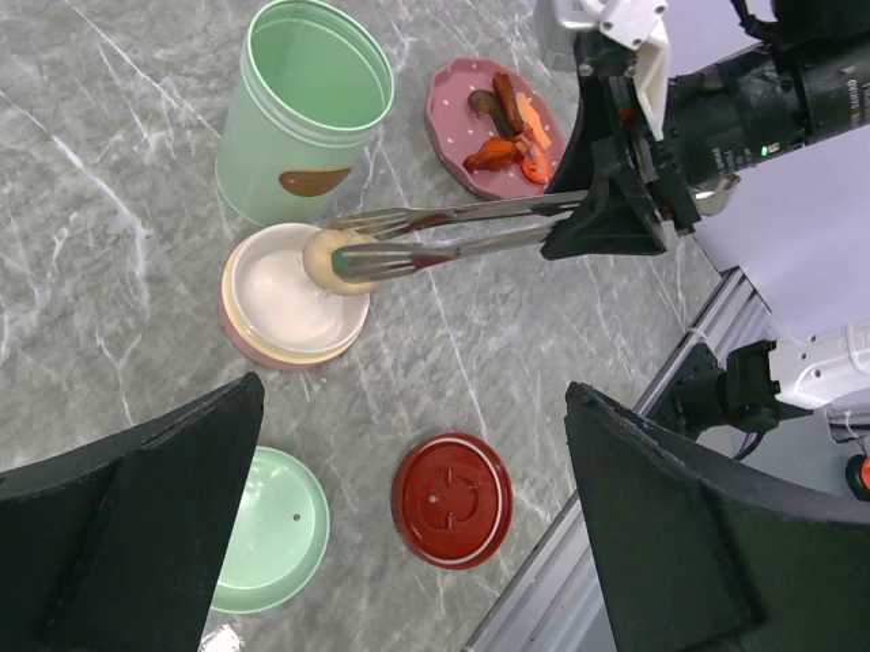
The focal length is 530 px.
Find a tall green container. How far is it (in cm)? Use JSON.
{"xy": [313, 98], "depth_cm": 44.5}
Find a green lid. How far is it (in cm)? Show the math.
Pixel: (276, 549)
Edges: (258, 610), (300, 463)
Span in the image = √((300 − 258)² + (610 − 463)²) = 153 px
Physical span ≈ 10.2 cm
Depth = focal length × physical span ÷ span in the image = 530 × 10.2 ÷ 153 = 35.3 cm
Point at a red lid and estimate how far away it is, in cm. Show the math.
Pixel: (451, 482)
Edges: (452, 433), (452, 568)
Span in the image = 568 − 433 = 135 px
Physical span ≈ 11.5 cm
Depth = focal length × physical span ÷ span in the image = 530 × 11.5 ÷ 135 = 45.1 cm
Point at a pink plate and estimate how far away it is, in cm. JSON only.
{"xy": [457, 132], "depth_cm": 60.8}
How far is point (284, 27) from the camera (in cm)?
38.8
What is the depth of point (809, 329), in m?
0.81
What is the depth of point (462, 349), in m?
0.54
